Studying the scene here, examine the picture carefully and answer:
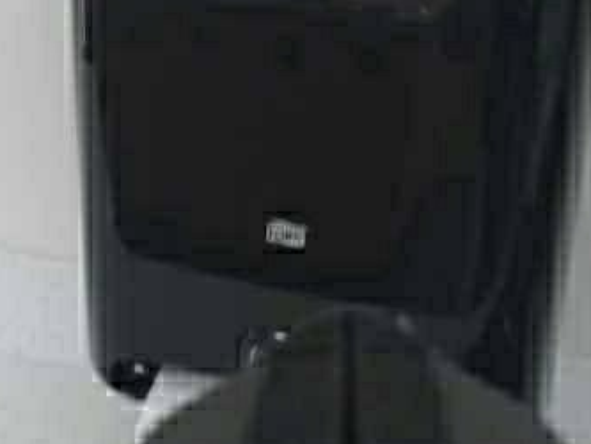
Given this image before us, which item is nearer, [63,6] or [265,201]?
[265,201]

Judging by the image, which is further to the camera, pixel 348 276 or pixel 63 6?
pixel 63 6

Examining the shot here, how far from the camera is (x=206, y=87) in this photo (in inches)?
26.03

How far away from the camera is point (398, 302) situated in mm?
664

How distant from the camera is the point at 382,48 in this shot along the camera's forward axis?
622 mm

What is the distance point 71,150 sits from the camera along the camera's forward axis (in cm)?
89.6

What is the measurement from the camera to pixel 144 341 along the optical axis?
0.734m

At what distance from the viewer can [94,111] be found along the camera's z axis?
69.6 centimetres

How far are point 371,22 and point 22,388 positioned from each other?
477 millimetres

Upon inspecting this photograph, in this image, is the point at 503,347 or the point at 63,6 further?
the point at 63,6

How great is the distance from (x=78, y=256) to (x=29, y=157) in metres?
0.085

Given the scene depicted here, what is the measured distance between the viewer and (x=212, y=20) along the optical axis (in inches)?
25.52

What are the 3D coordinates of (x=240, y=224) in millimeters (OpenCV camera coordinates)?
(-31, 2, 680)

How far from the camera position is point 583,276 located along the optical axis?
2.642ft

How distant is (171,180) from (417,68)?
6.37 inches

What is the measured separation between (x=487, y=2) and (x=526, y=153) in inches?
3.28

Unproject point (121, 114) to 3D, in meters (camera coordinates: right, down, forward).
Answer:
(-0.099, -0.061, 0.686)

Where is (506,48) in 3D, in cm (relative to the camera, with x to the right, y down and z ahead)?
(10.9, -8.9, 60.7)

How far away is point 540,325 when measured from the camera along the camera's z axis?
0.676m

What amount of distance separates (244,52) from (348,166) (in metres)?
0.083
